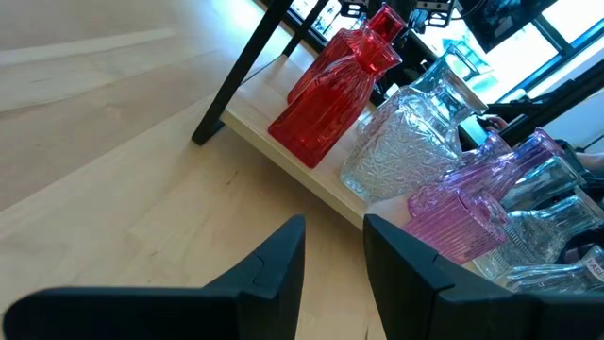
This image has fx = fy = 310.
Q1. need distance the vases @ (329,94) to the shelf @ (251,127)
1) 1.8 cm
2) 0.9 cm
3) 3.5 cm
4) 6.8 cm
A1. 4

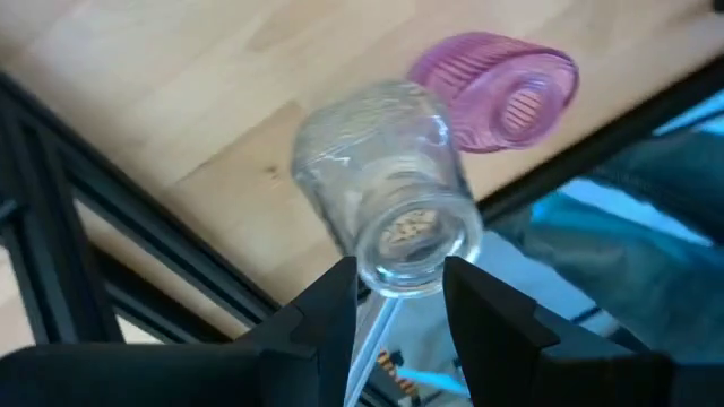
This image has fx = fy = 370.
Q2. need distance point (137,46) to point (592,69)
1) 27.6 cm
2) 18.8 cm
3) 12.8 cm
A2. 1

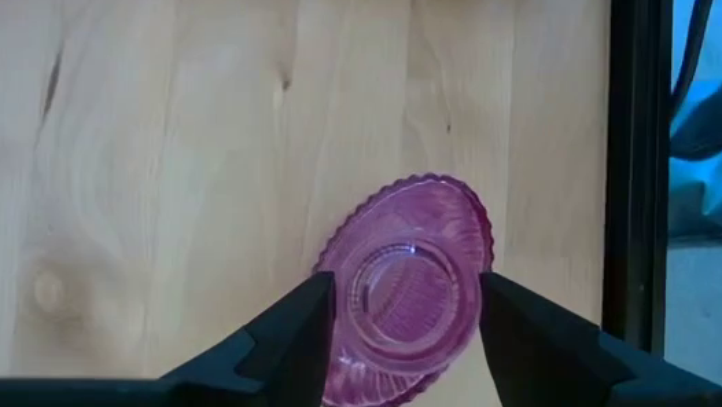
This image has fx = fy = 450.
Q3. need distance the black frame rail @ (634,153) to the pink vase @ (402,297)
1) 6.8 cm
2) 30.7 cm
3) 65.2 cm
4) 14.5 cm
A3. 4

